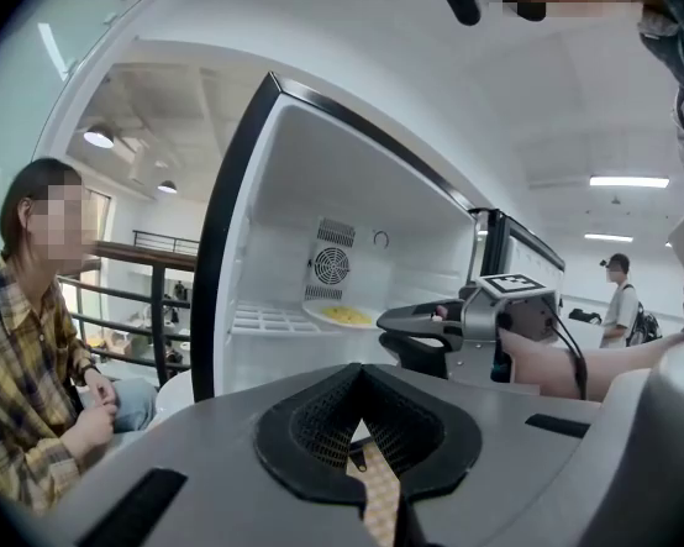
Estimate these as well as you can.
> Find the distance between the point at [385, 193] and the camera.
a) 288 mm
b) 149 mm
a
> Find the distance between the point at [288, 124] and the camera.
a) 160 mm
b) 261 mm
a
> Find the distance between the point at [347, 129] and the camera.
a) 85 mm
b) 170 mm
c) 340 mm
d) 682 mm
b
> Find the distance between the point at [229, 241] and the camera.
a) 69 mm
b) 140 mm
b
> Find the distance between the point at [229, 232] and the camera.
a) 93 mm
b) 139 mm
b
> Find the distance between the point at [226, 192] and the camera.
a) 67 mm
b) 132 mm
b
